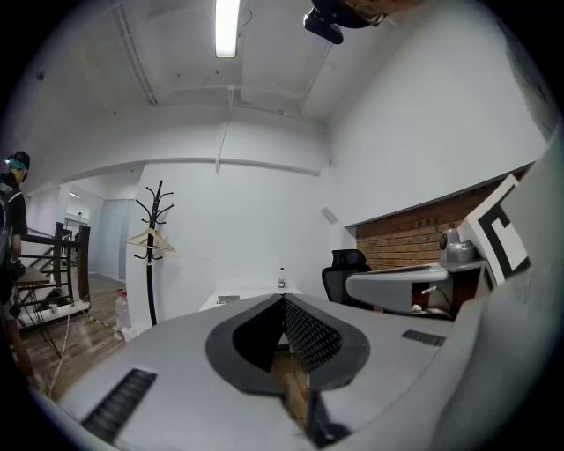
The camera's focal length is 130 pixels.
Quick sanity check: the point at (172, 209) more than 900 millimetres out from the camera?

Yep

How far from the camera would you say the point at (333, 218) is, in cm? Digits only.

150

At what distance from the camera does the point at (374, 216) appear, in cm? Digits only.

106

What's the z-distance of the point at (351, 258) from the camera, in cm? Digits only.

110

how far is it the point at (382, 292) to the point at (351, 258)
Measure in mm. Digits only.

1166

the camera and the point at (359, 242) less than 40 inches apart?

Nope

